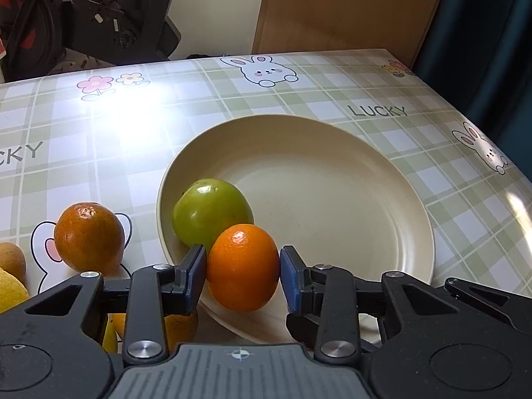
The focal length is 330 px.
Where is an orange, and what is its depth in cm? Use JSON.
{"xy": [244, 259], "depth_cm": 13.8}
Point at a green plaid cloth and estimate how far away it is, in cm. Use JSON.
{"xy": [41, 146], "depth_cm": 24.9}
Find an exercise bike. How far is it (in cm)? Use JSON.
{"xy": [39, 23], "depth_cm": 83.9}
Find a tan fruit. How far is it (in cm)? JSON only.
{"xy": [5, 255], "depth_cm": 15.5}
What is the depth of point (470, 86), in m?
0.472
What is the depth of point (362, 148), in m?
0.266
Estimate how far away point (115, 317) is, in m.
0.138
